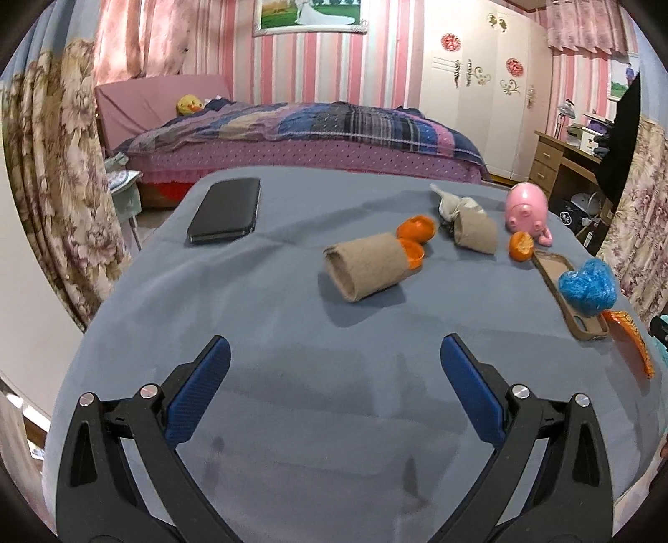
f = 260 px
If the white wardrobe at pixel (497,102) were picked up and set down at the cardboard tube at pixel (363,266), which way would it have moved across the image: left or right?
left
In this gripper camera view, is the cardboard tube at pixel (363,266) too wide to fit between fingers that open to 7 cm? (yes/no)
No
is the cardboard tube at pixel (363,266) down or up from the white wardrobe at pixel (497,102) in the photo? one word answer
down
